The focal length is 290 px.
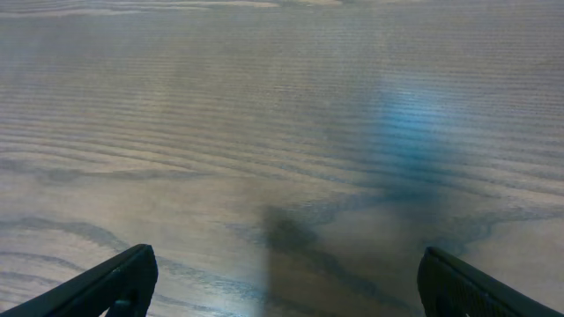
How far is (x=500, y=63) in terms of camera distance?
0.210 meters

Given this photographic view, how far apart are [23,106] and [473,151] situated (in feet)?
1.319

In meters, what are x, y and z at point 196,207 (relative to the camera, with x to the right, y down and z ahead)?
(-0.062, 0.034, 0.204)

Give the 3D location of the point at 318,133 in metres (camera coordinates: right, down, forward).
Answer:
(0.026, -0.019, 0.213)

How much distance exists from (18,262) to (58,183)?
0.062 m

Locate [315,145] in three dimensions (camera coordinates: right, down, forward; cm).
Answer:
(2.2, -1.0, 20.9)

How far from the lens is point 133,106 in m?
0.258

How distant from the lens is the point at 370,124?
20.8 centimetres

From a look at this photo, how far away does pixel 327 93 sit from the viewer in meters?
0.227

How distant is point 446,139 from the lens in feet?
0.633

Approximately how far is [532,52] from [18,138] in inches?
17.37

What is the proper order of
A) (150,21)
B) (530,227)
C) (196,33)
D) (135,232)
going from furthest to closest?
1. (150,21)
2. (196,33)
3. (135,232)
4. (530,227)

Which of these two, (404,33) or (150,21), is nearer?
(404,33)

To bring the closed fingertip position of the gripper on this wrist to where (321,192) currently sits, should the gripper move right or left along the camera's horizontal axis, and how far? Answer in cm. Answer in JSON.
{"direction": "right", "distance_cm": 2.6}

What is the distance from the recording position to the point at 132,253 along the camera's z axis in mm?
85

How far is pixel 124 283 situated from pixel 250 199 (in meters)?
0.122

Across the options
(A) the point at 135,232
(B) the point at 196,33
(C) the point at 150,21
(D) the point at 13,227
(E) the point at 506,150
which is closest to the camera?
(E) the point at 506,150

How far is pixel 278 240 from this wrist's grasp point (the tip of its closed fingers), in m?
0.091

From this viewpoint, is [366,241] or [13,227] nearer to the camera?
[366,241]

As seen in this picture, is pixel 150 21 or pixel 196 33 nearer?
pixel 196 33

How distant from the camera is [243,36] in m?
0.272

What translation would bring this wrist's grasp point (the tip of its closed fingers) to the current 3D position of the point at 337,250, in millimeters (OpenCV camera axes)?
(33, 22, 80)

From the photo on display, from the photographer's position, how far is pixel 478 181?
0.177m

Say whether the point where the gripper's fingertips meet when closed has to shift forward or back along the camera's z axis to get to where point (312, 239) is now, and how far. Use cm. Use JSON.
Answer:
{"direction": "forward", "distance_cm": 8.5}

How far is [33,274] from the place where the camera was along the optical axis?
204 mm

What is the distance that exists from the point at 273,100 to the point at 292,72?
0.103 ft

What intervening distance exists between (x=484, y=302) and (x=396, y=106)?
0.168 metres
